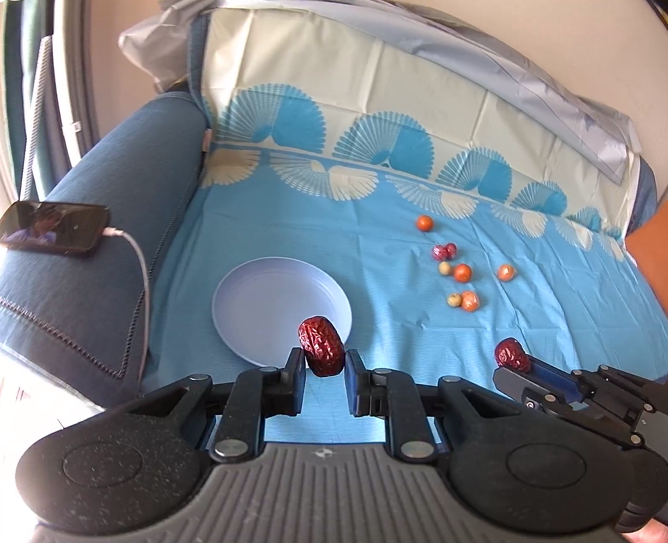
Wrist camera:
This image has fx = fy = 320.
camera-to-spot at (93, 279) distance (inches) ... 10.4
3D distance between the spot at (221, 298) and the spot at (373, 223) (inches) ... 14.5
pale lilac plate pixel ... (268, 297)
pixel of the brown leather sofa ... Not in view.
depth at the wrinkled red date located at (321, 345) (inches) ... 5.7
